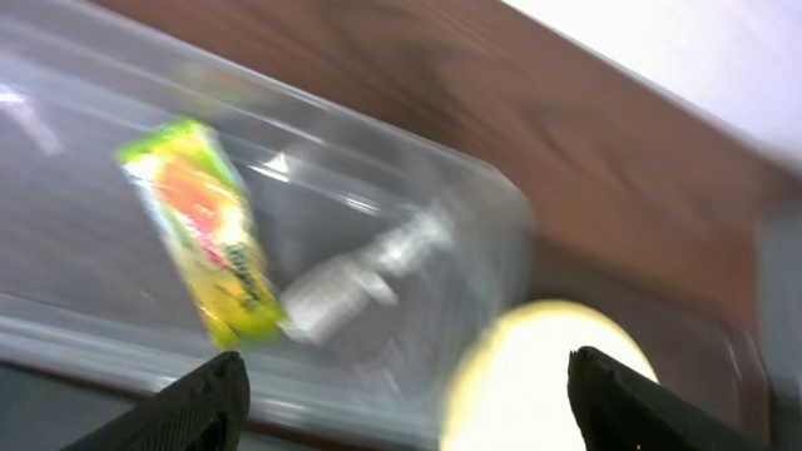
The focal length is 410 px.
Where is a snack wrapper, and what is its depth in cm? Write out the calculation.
Position in the image: (182, 174)
Edge pixels: (159, 129), (266, 335)
Size in the image = √((266 - 159)² + (335 - 129)²) = 232 px
Real size ≈ 13.5 cm
Depth = focal length × real size / size in the image = 410 × 13.5 / 232 = 23.9 cm
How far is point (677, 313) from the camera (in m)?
0.354
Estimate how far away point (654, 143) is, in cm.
39.5
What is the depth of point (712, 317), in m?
0.365
